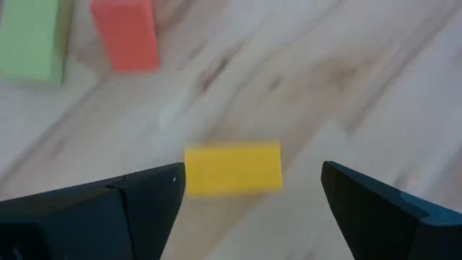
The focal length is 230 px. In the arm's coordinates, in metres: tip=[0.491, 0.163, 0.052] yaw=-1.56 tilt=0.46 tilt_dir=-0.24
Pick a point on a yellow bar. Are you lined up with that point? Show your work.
Yellow bar: at (232, 167)
Going straight down, the gripper lands at: (242, 168)
Gap right in the picture ≈ -0.006 m
Gap up in the picture ≈ 0.001 m
Picture right, in the arm's axes = (cos(yaw), sin(yaw)) = (cos(-1.56), sin(-1.56)) = (0.011, -1.000)
Picture up, in the arm's axes = (-sin(yaw), cos(yaw)) = (1.000, 0.011)
Move = gap right × picture right + gap up × picture up = -0.006 × (0.011, -1.000) + 0.001 × (1.000, 0.011) = (0.001, 0.006) m
Goal = tip + move = (0.491, 0.163) + (0.001, 0.006) = (0.492, 0.169) m
Distance to move = √(0.001² + 0.006²) = 0.006 m
Lined up (within 0.02 m)? 0.006 < 0.02, so yes
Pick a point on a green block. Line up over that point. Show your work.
Green block: at (32, 36)
Going straight down, the gripper lands at: (242, 168)
Gap right in the picture ≈ -0.124 m
Gap up in the picture ≈ 0.077 m
Picture right, in the arm's axes = (cos(yaw), sin(yaw)) = (cos(-1.56), sin(-1.56)) = (0.011, -1.000)
Picture up, in the arm's axes = (-sin(yaw), cos(yaw)) = (1.000, 0.011)
Move = gap right × picture right + gap up × picture up = -0.124 × (0.011, -1.000) + 0.077 × (1.000, 0.011) = (0.076, 0.125) m
Goal = tip + move = (0.491, 0.163) + (0.076, 0.125) = (0.567, 0.288) m
Distance to move = √(0.076² + 0.125²) = 0.146 m
Lined up already (within 0.02 m)? 0.146 ≥ 0.02, so no
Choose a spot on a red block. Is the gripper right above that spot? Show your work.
Red block: at (127, 34)
Going straight down, the gripper lands at: (242, 168)
Gap right in the picture ≈ -0.070 m
Gap up in the picture ≈ 0.081 m
Picture right, in the arm's axes = (cos(yaw), sin(yaw)) = (cos(-1.56), sin(-1.56)) = (0.011, -1.000)
Picture up, in the arm's axes = (-sin(yaw), cos(yaw)) = (1.000, 0.011)
Move = gap right × picture right + gap up × picture up = -0.070 × (0.011, -1.000) + 0.081 × (1.000, 0.011) = (0.080, 0.071) m
Goal = tip + move = (0.491, 0.163) + (0.080, 0.071) = (0.571, 0.234) m
Distance to move = √(0.080² + 0.071²) = 0.107 m
Lined up (within 0.02 m)? 0.107 ≥ 0.02, so no
